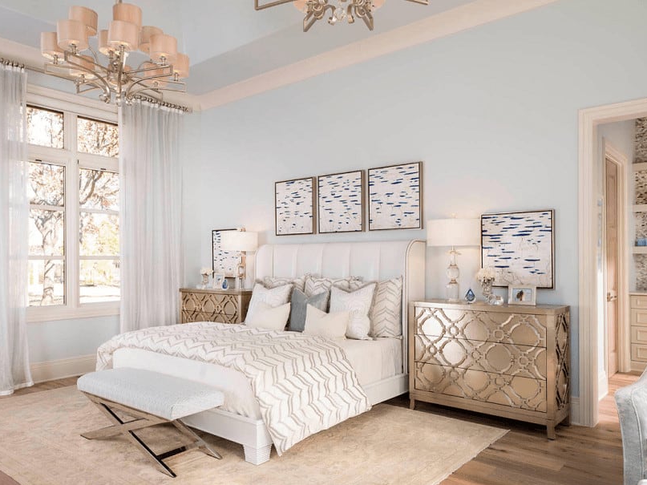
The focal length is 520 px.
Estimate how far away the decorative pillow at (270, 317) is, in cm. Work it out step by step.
Edge pixels: (246, 318), (288, 318)
Actual span ≈ 36.5 cm
Span in the image = 288 - 246 = 42 px
Distance = focal length · actual span / span in the image = 520 · 36.5 / 42 = 451.9 cm
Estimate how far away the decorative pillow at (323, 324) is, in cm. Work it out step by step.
Edge pixels: (305, 319), (347, 327)
Actual span ≈ 33.0 cm
Span in the image = √((347 - 305)² + (327 - 319)²) = 43 px
Distance = focal length · actual span / span in the image = 520 · 33.0 / 43 = 399.1 cm
